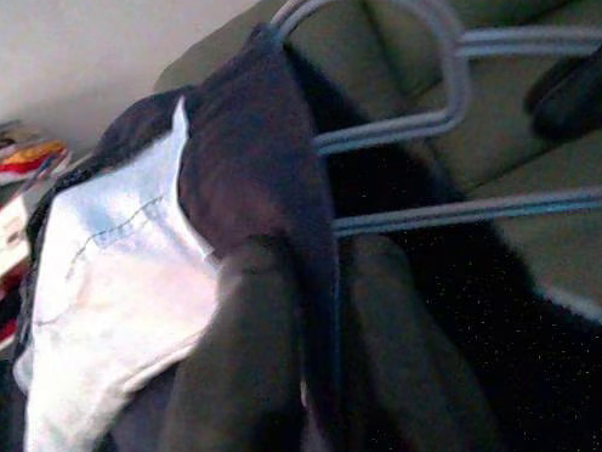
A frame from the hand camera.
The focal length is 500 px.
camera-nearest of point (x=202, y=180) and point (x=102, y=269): point (x=202, y=180)
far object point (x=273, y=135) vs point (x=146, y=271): point (x=146, y=271)
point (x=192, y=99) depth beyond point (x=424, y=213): 27 millimetres
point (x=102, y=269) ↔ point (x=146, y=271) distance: 22 millimetres
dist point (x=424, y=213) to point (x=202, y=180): 62 millimetres
